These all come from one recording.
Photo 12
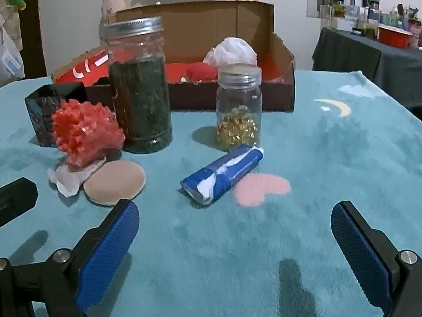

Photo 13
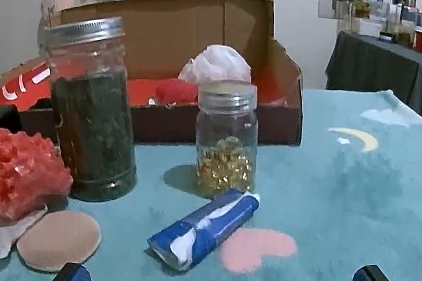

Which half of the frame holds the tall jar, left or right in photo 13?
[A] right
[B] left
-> B
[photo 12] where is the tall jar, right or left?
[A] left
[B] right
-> A
